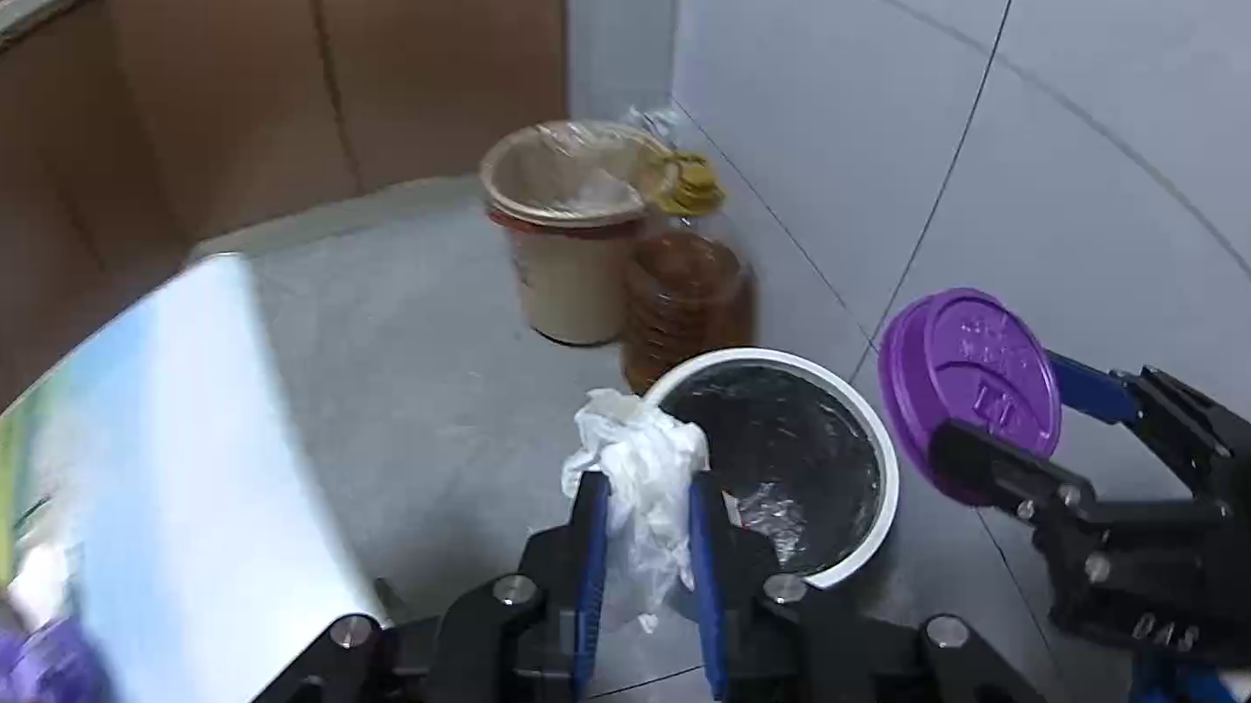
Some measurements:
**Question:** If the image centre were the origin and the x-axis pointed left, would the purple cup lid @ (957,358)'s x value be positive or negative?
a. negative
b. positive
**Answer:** a

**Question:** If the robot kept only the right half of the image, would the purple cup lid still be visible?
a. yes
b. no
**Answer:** a

